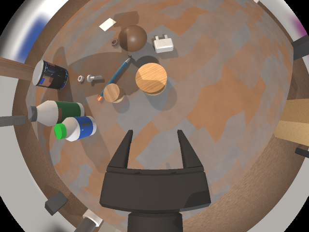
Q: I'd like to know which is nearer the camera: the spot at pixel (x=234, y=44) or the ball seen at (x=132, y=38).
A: the ball seen at (x=132, y=38)
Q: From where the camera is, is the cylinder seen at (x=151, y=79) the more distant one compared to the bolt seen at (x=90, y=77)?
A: no
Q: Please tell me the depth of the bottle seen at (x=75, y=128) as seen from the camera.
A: ~17.4cm
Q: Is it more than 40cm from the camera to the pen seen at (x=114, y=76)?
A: no
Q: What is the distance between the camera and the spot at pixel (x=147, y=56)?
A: ~22.9cm
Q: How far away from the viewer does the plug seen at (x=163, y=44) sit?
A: ~20.1cm
